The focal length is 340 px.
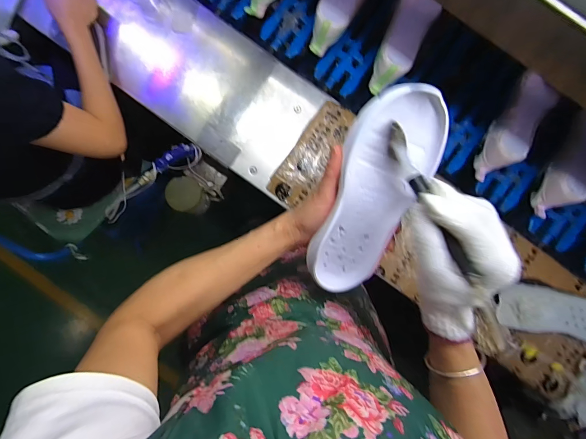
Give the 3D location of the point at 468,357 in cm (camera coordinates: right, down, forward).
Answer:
(17.4, 13.7, 34.4)

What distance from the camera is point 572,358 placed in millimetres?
584

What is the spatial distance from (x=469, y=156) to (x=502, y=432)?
525mm

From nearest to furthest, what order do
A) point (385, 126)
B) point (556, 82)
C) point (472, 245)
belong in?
point (472, 245) → point (385, 126) → point (556, 82)

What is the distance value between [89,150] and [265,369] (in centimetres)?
52.9

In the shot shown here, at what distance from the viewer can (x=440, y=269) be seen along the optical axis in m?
0.31

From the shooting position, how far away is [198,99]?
69.7cm

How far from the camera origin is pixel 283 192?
68.2 centimetres

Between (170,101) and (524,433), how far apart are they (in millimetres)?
981

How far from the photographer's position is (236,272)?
1.295 ft

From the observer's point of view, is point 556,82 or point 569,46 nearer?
point 569,46

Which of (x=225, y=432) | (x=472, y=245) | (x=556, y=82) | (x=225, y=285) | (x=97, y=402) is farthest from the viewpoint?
(x=556, y=82)

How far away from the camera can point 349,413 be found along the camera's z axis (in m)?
0.22

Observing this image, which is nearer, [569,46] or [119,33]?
[569,46]

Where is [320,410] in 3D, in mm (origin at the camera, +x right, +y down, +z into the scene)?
(18, 126, 223)

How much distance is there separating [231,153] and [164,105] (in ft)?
0.59

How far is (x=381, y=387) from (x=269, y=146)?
0.52 m

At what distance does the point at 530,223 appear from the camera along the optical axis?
700mm

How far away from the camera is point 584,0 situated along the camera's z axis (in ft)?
1.05

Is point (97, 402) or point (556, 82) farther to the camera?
point (556, 82)

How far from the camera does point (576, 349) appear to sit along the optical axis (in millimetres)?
576

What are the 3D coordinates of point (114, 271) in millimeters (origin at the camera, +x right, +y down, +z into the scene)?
(-701, 204, 1285)

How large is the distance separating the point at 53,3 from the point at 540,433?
119.0 centimetres
